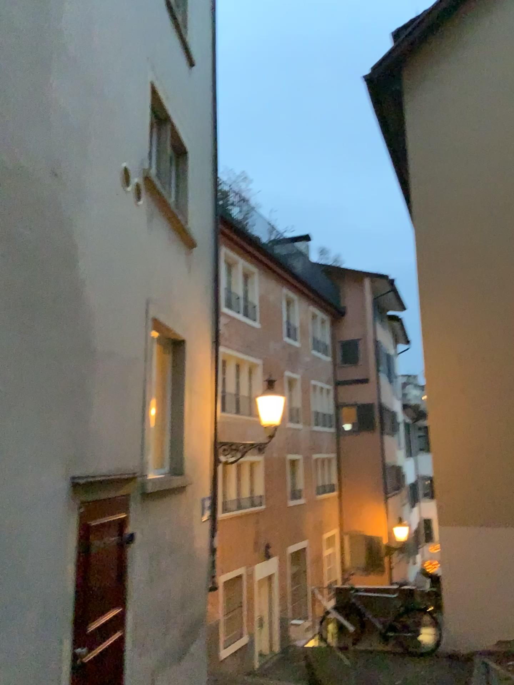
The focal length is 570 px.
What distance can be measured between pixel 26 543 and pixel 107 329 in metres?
1.81

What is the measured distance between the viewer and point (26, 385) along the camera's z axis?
3.41 m

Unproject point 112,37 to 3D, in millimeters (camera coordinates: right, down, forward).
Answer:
(-1209, -2510, 4801)

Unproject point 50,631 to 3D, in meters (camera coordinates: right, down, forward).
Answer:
(-1.30, 1.88, 3.61)

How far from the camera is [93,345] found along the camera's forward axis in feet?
14.4

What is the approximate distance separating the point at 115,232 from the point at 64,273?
1.02 m

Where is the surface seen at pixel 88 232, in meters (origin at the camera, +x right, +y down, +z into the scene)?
(-1.27, -0.78, 4.33)

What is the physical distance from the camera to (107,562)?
4.20m

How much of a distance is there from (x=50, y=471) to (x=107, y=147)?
8.85 feet

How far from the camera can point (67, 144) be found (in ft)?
13.1

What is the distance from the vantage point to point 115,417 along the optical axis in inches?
185

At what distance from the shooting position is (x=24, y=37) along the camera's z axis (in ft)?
11.0

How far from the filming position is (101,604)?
4.07 metres

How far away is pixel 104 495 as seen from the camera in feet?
14.1

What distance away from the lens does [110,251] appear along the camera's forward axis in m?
4.71
